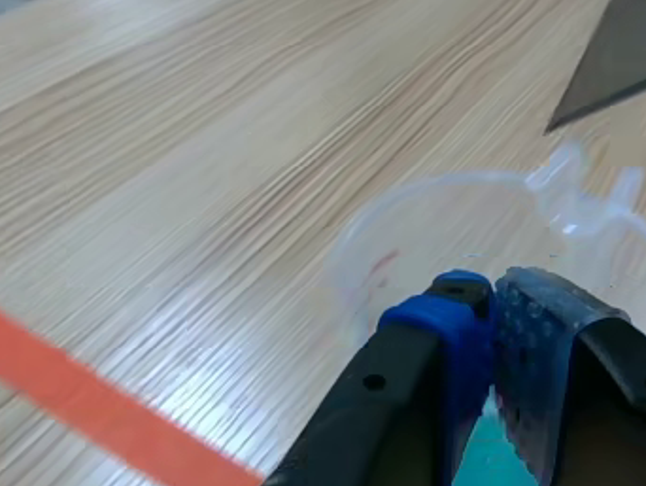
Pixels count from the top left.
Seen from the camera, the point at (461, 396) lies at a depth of 4.1 inches.
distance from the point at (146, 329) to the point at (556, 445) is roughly 8.4 inches
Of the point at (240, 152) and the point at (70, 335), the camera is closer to the point at (70, 335).
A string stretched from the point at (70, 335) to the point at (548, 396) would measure 8.7 inches.
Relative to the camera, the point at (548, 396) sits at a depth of 3.9 inches.
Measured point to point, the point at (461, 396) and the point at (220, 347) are 7.3 inches apart.
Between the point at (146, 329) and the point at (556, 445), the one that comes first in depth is the point at (556, 445).
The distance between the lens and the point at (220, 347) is 11.1 inches.
